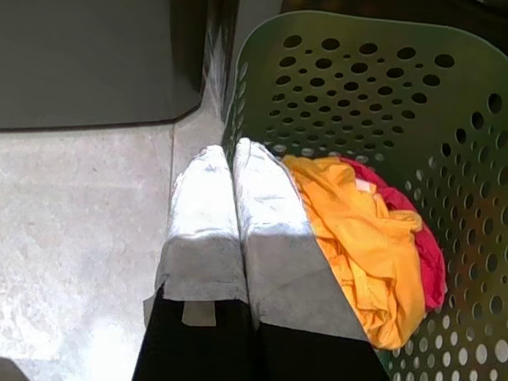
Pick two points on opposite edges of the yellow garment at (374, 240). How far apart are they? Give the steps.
Real size: about 20.0 cm
Endpoints: (331, 157), (418, 326)
Size in the image = sqrt((418 - 331)^2 + (326 - 157)^2) = 190 px
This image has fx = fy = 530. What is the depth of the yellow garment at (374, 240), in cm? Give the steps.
Distance = focal length * real size / size in the image = 530 * 20.0 / 190 = 55.8 cm
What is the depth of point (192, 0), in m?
0.593
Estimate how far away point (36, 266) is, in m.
0.717
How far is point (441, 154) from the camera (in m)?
0.605
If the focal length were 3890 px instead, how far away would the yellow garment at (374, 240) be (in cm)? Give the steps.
Distance = focal length * real size / size in the image = 3890 * 20.0 / 190 = 409.5 cm
